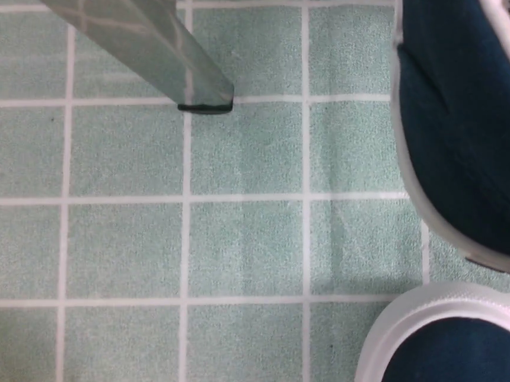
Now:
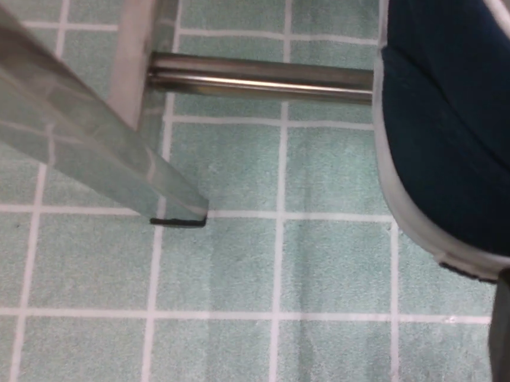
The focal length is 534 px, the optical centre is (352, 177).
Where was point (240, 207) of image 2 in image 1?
[265, 92]
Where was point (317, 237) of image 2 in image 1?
[344, 119]
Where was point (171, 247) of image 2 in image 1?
[201, 134]
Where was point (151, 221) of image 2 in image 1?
[180, 108]
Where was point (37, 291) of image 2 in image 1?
[76, 181]
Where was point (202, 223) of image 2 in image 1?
[229, 109]
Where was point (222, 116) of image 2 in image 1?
[240, 1]
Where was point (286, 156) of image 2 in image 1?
[308, 38]
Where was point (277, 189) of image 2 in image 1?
[301, 72]
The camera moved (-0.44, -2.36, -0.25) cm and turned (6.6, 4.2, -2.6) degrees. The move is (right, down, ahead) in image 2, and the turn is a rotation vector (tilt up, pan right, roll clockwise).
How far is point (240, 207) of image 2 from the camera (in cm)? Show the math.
Same point in image 1: (265, 92)
Lens distortion: small
Corrected for the turn = (265, 92) rotated by (-6.6, -4.2, 2.6) degrees = (228, 149)
Parallax in y = 149 - 207 = -58 px
Pixels from centre = 149 - 177 = -28 px
Depth = (focal length * move down - pixels from centre * move ahead) / parallax = (534 * (-2.36) - (-28) * (-0.25)) / (-58) = (-1260.24 - 7) / (-58) = -1267.24 / (-58) = 21.8 cm
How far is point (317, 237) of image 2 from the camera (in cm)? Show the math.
Same point in image 1: (344, 119)
Lens distortion: small
Corrected for the turn = (344, 119) rotated by (-6.6, -4.2, 2.6) degrees = (306, 179)
Parallax in y = 179 - 237 = -58 px
Pixels from centre = 179 - 177 = 2 px
Depth = (focal length * move down - pixels from centre * move ahead) / parallax = (534 * (-2.36) - 2 * (-0.25)) / (-58) = (-1260.24 - (-0.5)) / (-58) = -1259.74 / (-58) = 21.7 cm
